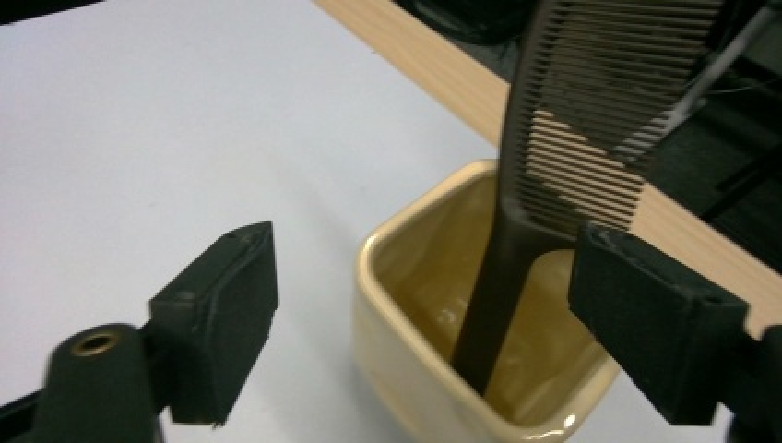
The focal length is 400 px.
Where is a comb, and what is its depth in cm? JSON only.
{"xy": [611, 52], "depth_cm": 11.9}
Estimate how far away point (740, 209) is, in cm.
112.3
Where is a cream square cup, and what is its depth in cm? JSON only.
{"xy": [425, 244], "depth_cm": 17.0}
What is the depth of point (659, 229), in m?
0.304
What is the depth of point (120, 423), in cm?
4.6
